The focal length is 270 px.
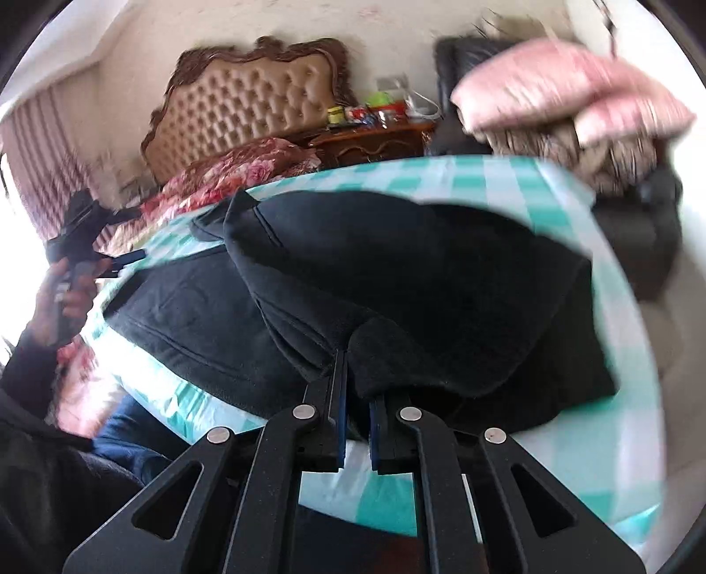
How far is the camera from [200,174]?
1.427 m

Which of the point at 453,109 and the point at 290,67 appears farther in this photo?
the point at 290,67

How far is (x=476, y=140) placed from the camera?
23.46 inches

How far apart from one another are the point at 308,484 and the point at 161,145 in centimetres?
265.9

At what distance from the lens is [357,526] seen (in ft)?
0.399

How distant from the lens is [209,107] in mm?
1377

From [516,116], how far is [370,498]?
29.46 inches

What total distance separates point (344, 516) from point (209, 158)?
2188 millimetres

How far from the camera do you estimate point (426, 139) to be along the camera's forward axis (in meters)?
0.964

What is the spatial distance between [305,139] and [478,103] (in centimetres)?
117.2

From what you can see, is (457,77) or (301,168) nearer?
(457,77)

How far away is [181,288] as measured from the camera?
0.376 metres

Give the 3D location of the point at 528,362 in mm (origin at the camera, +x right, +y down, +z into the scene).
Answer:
(110, 44, 144)

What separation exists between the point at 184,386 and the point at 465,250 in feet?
1.028

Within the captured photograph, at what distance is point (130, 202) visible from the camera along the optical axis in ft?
6.257

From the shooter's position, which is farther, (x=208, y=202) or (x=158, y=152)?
(x=158, y=152)

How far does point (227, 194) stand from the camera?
102.0cm

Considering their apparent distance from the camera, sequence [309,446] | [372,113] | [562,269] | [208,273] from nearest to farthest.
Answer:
[309,446]
[562,269]
[208,273]
[372,113]

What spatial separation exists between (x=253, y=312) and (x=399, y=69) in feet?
4.861

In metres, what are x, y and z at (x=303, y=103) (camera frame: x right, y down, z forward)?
(-0.302, -1.095, 1.276)

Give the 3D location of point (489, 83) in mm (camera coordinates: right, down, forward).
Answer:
(352, -551, 491)

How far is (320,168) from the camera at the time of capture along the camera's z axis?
121.6cm

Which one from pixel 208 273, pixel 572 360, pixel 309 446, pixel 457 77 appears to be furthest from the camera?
pixel 457 77
